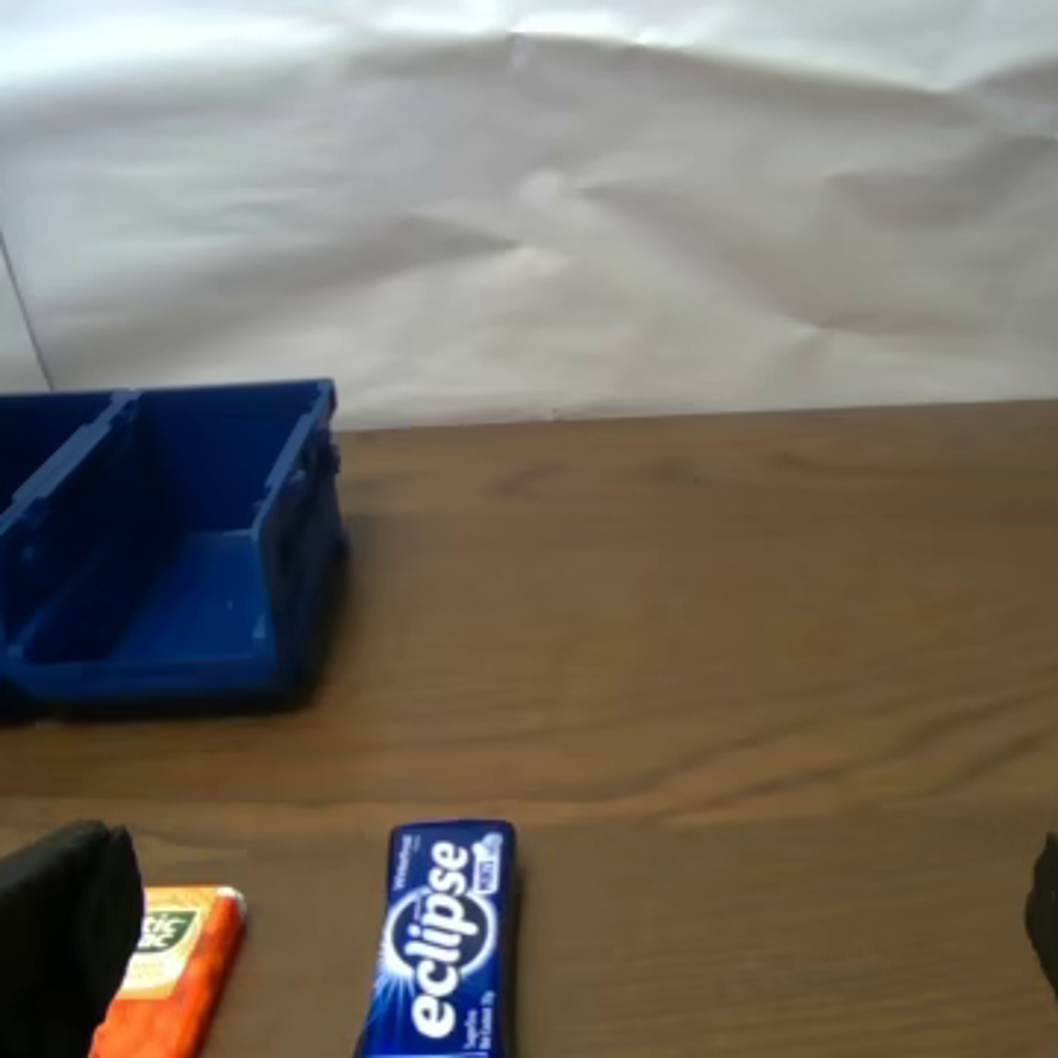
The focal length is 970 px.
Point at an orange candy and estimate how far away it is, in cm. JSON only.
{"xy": [177, 941], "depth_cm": 26.9}
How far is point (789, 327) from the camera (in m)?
0.609
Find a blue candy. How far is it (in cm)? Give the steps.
Pixel: (442, 941)
Endpoints: (382, 938), (505, 940)
Span in pixels = √((505 − 382)² + (940 − 938)²) = 123 px
True span ≈ 3.4 cm
Depth = focal length × true span ÷ span in pixels = 970 × 3.4 ÷ 123 = 26.8 cm
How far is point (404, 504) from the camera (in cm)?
53.6
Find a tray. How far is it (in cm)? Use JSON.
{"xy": [10, 559], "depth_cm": 34.8}
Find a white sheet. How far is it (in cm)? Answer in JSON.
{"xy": [659, 204], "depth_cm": 56.2}
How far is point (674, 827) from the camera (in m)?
0.327
